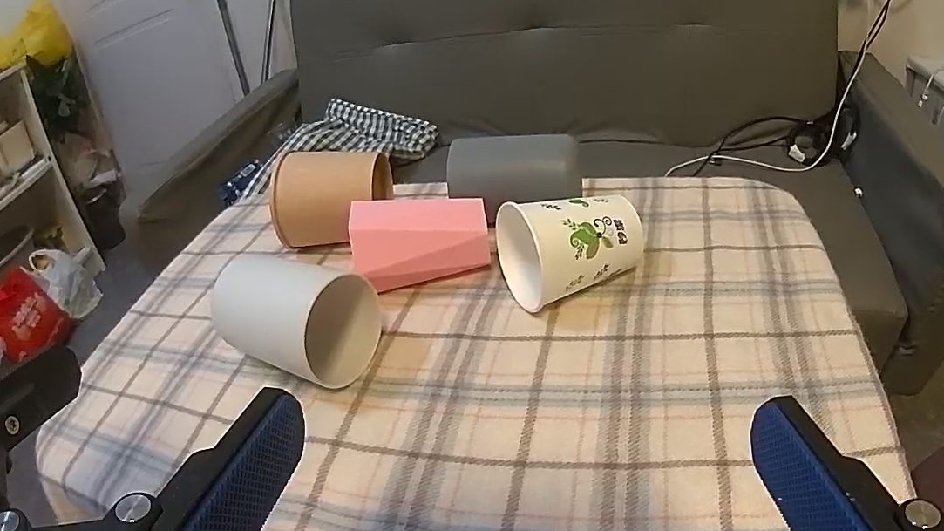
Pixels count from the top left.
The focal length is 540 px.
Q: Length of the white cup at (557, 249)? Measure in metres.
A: approx. 0.100 m
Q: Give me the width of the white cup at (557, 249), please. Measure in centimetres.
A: approx. 5.8 cm
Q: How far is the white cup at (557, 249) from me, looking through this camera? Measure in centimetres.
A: approx. 32.0 cm
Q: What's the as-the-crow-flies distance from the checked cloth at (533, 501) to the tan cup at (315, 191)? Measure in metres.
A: approx. 0.290 m
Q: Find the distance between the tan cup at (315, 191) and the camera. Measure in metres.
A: approx. 0.403 m
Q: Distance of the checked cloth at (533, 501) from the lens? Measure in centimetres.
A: approx. 23.6 cm
